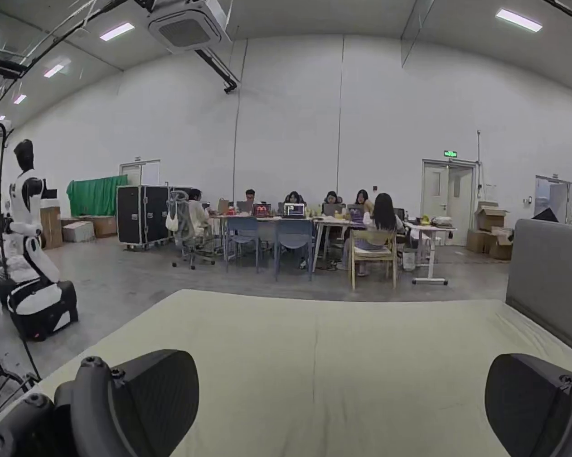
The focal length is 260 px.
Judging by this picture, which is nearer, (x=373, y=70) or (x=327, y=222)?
(x=327, y=222)

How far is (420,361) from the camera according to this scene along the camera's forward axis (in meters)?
0.748

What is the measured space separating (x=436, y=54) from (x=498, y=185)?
12.910 ft

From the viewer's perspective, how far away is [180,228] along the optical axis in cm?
379.2

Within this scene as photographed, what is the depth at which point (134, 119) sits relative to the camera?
6.898 meters

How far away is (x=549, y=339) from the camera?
620mm

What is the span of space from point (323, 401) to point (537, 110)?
8859 millimetres

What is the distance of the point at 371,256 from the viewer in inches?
116.34

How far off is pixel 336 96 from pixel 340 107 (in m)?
0.319

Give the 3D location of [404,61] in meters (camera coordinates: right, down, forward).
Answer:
(2.690, -4.203, 5.018)

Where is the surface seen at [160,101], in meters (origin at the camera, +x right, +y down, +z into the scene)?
(-3.920, -3.683, 6.654)

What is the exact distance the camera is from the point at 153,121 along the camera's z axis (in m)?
6.755

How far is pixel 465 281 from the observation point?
2953 millimetres

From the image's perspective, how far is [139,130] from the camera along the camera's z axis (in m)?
6.891

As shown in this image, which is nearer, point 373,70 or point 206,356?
point 206,356

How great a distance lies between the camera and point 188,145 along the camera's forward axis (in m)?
6.579

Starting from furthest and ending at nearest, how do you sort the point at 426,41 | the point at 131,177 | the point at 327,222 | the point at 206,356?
the point at 131,177, the point at 426,41, the point at 327,222, the point at 206,356

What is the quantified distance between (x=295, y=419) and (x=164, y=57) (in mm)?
9235

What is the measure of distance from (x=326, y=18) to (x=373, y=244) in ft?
18.479

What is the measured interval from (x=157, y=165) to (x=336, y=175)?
506.6cm

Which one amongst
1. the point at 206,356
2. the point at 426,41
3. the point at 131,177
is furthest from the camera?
the point at 131,177

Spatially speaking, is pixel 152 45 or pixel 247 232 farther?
pixel 152 45

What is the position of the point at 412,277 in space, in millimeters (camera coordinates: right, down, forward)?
(1764, 713, 3296)
